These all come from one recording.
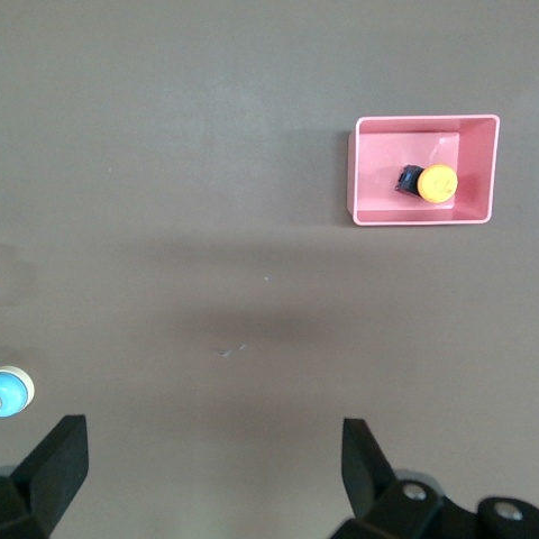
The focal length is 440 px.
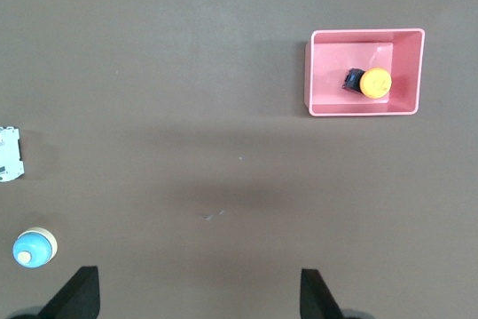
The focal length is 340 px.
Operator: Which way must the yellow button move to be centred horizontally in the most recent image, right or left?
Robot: left
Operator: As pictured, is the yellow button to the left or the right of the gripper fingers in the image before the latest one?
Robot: right
